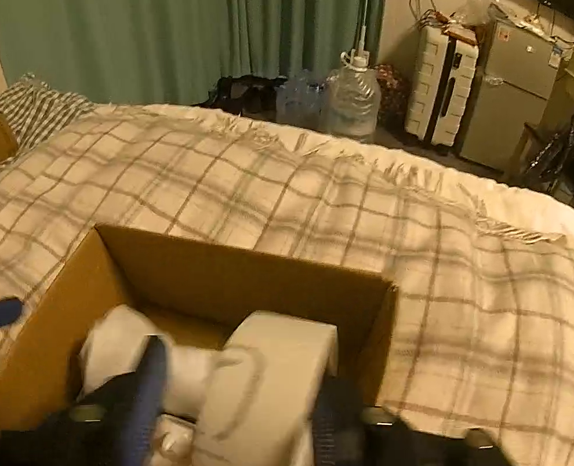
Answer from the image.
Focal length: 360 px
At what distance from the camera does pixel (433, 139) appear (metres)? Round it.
1.71 m

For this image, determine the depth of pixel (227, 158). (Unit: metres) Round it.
0.42 m

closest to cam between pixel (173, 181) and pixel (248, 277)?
pixel (248, 277)

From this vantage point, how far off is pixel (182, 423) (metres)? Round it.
0.20 m

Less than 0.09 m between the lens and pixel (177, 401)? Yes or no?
no

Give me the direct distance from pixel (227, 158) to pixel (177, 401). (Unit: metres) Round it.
0.29 m

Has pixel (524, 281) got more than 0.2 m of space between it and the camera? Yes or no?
yes

